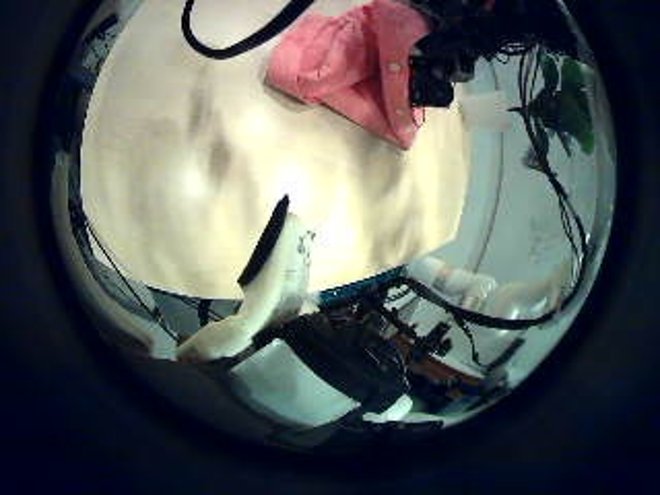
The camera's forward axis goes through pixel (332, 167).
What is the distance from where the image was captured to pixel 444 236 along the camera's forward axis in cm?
53.0

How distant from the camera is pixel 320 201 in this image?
9.25 inches

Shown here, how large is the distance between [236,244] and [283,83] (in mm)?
212

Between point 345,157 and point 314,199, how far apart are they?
0.267ft

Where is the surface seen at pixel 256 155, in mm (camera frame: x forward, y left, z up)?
(184, 95, 14)

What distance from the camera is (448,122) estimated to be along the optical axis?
0.455m

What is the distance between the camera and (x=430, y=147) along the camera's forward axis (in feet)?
1.272

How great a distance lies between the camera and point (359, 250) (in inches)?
11.33

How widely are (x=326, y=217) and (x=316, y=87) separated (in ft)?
0.619

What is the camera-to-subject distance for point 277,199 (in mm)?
201

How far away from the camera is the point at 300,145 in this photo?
0.694 feet

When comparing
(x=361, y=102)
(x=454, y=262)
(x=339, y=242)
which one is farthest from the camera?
(x=454, y=262)

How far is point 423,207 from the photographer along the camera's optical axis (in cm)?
39.9

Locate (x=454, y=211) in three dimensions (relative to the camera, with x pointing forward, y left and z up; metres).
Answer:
(0.560, -0.538, -0.195)

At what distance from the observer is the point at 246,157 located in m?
0.178

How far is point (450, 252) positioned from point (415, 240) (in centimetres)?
96.2

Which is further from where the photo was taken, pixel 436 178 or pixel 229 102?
pixel 436 178

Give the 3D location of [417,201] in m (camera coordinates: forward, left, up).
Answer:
(0.377, -0.225, -0.090)

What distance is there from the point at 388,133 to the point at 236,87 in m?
0.249

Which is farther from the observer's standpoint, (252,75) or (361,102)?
(361,102)

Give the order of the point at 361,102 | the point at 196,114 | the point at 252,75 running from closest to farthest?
1. the point at 196,114
2. the point at 252,75
3. the point at 361,102

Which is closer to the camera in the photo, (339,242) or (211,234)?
(211,234)

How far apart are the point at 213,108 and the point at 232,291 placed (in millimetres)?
265
